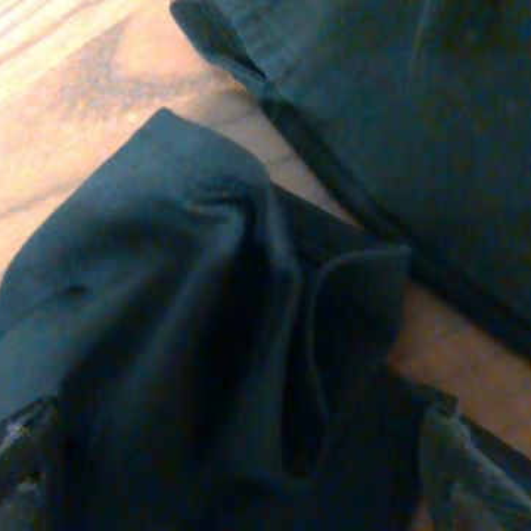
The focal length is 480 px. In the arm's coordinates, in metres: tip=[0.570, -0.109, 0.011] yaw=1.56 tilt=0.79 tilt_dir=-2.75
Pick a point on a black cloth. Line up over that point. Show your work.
Black cloth: at (195, 316)
Where the gripper would land: (257, 436)
Offset right in the picture ≈ -0.012 m
Offset up in the picture ≈ 0.026 m
Picture right, in the arm's axes = (cos(yaw), sin(yaw)) = (cos(1.56), sin(1.56)) = (0.011, 1.000)
Picture up, in the arm's axes = (-sin(yaw), cos(yaw)) = (-1.000, 0.011)
Move = offset right × picture right + offset up × picture up = -0.012 × (0.011, 1.000) + 0.026 × (-1.000, 0.011) = (-0.026, -0.012) m
Target = tip + move = (0.570, -0.109) + (-0.026, -0.012) = (0.544, -0.121) m
Length of the move = √((-0.026)² + (-0.012)²) = 0.029 m
Lined up to begin with (within 0.02 m)? 0.029 ≥ 0.02, so no
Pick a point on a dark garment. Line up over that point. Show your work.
Dark garment: at (500, 124)
Where the gripper would land: (257, 436)
Offset right in the picture ≈ 0.056 m
Offset up in the picture ≈ 0.066 m
Picture right, in the arm's axes = (cos(yaw), sin(yaw)) = (cos(1.56), sin(1.56)) = (0.011, 1.000)
Picture up, in the arm's axes = (-sin(yaw), cos(yaw)) = (-1.000, 0.011)
Move = offset right × picture right + offset up × picture up = 0.056 × (0.011, 1.000) + 0.066 × (-1.000, 0.011) = (-0.065, 0.057) m
Target = tip + move = (0.570, -0.109) + (-0.065, 0.057) = (0.505, -0.052) m
Length of the move = √((-0.065)² + 0.057²) = 0.086 m
Lined up to begin with (within 0.02 m)? 0.086 ≥ 0.02, so no
